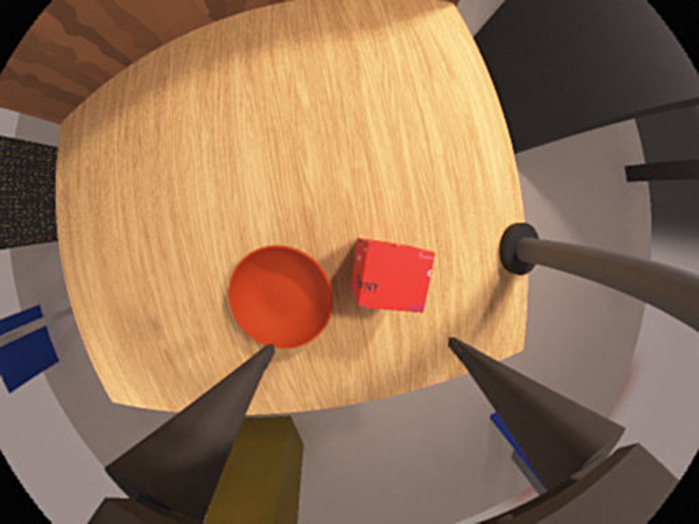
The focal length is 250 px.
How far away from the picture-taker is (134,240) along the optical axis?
12.16 inches

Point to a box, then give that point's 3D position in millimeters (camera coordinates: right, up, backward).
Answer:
(391,276), at (42, -15, -247)

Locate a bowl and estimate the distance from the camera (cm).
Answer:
[280, 296], 33.7 cm

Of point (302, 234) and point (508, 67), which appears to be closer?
point (302, 234)

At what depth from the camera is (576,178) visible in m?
1.33

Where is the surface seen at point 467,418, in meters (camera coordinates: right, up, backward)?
(0.947, -1.253, -1.541)

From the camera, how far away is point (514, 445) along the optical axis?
1.17 meters

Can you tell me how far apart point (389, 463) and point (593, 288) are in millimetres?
2419

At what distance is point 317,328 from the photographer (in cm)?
31.9

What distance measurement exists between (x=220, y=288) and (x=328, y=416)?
1490 millimetres

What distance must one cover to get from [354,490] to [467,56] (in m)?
2.84

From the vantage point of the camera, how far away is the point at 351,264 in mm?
341

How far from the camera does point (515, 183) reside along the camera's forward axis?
34.2 cm

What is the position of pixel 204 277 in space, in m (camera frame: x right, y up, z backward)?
(-0.220, -0.024, -0.328)

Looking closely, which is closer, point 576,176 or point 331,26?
point 331,26

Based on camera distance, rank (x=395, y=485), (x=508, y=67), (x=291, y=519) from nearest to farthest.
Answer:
1. (x=291, y=519)
2. (x=508, y=67)
3. (x=395, y=485)

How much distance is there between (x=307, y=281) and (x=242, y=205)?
0.469 ft

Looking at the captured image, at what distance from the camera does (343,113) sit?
0.31 meters

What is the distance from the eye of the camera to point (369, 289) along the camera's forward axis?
9.74 inches
